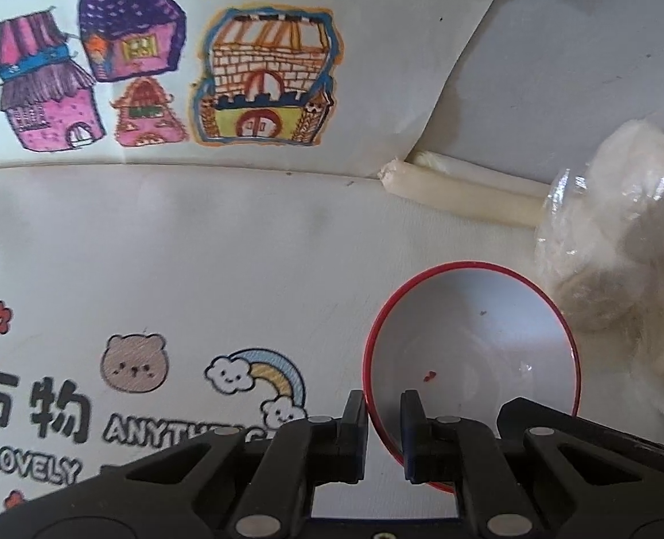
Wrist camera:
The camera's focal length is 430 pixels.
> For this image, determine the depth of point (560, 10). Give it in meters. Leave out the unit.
0.175
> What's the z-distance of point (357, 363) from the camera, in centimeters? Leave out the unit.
23.4
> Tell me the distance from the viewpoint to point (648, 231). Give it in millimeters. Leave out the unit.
184
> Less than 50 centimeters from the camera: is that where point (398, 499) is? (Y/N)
Y.
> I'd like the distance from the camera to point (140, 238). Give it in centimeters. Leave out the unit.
24.4
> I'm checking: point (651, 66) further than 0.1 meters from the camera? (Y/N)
Y.
